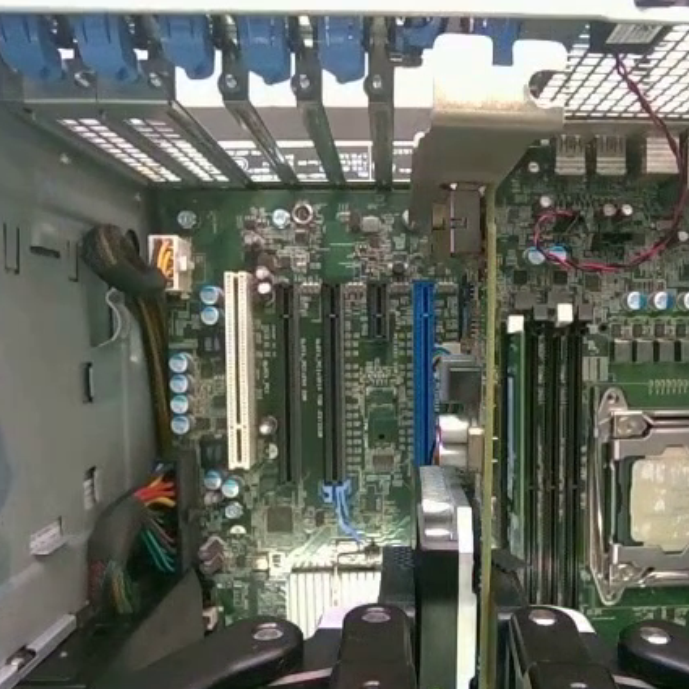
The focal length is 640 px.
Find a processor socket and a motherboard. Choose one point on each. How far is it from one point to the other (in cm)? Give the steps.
Processor socket: at (676, 498), depth ≈ 29.4 cm
Motherboard: at (347, 393), depth ≈ 29.1 cm
Offset across the image ≈ 15.9 cm
Depth offset = 29.4 - 29.1 = 0.3 cm
Straight-line distance = sqrt(offset across the image^2 + depth offset^2) = sqrt(15.9^2 + 0.3^2) = 15.9 cm
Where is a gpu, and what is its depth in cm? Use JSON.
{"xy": [449, 539], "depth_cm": 12.5}
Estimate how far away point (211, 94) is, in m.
0.18
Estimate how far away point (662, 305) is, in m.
0.29
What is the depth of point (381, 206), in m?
0.29
